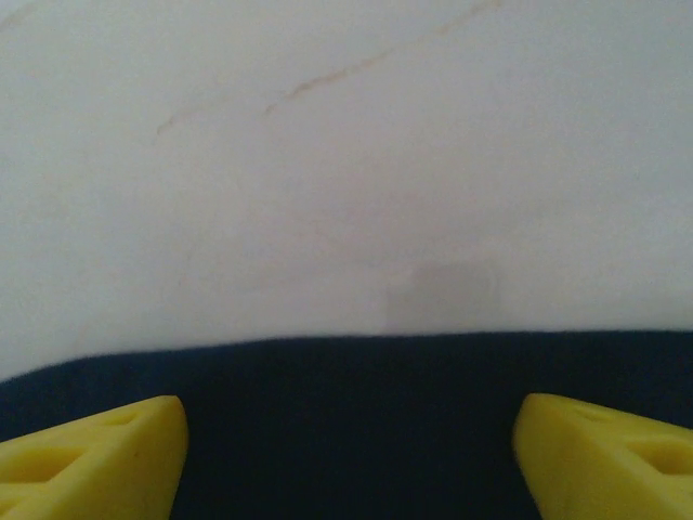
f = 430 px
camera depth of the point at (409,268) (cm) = 10.1
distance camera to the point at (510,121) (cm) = 10.0
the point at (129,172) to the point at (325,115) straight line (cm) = 5.9
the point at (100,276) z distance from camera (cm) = 12.0
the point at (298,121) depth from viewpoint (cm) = 11.2
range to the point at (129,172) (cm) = 12.1
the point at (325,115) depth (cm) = 11.0
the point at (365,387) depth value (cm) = 9.9
